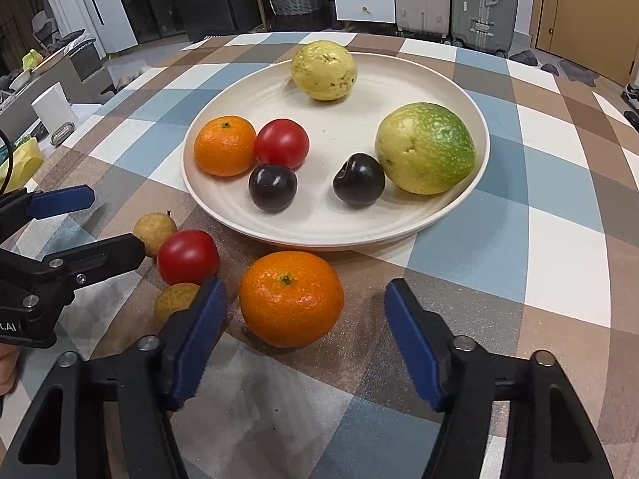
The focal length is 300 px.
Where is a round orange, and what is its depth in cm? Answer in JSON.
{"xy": [291, 294], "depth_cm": 10.8}
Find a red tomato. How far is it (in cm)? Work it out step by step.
Pixel: (283, 140)
Opposite edges: (257, 137), (309, 148)
Span in the image = √((309 − 257)² + (148 − 137)²) = 53 px
True span ≈ 3.2 cm
Depth = focal length × true span / span in the image = 300 × 3.2 / 53 = 18.1 cm
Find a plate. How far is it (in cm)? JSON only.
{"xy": [343, 127], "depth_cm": 21.7}
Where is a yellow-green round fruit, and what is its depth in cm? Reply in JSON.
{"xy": [324, 68], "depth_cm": 20.7}
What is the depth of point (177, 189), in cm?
20.7
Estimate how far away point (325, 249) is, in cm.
13.1
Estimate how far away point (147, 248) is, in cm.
15.6
